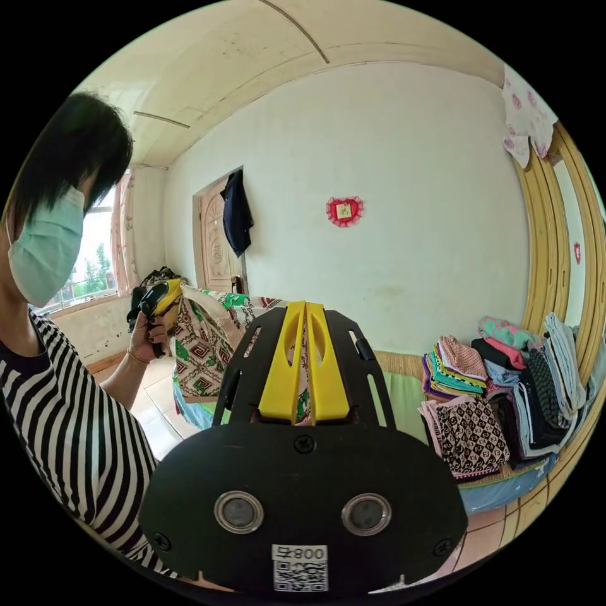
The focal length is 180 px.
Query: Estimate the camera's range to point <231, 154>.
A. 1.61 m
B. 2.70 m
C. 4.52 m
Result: A
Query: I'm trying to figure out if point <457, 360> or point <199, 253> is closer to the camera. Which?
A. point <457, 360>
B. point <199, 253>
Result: A
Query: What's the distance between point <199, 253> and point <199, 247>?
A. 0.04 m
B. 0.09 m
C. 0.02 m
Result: B
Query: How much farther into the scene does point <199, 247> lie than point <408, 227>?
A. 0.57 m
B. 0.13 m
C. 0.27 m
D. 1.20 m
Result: D
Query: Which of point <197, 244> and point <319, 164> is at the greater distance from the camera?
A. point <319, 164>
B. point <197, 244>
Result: B
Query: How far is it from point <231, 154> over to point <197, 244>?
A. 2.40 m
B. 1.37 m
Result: B
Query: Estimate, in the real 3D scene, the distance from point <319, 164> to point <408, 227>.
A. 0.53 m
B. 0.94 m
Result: B
